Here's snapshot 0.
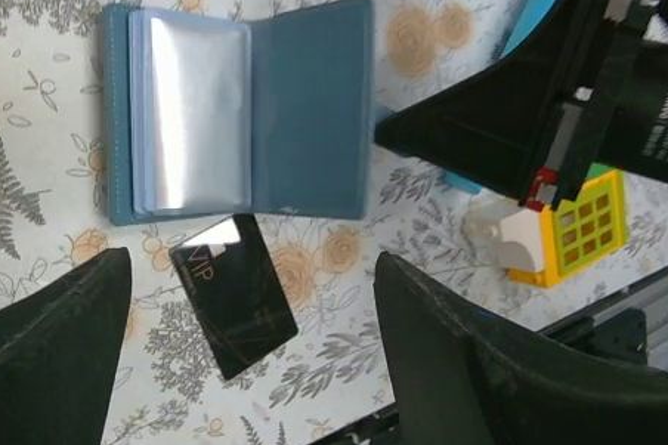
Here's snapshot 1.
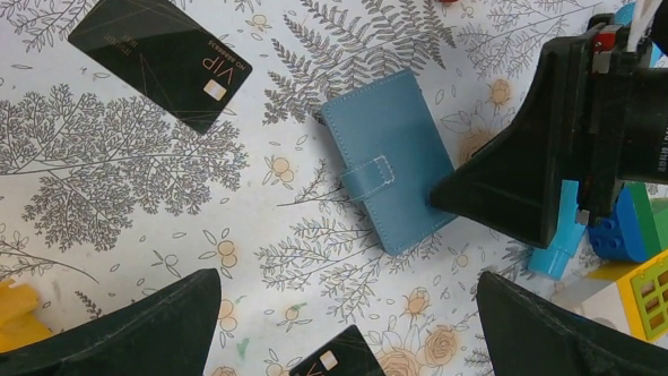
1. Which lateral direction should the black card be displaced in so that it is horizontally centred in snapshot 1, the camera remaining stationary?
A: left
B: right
B: right
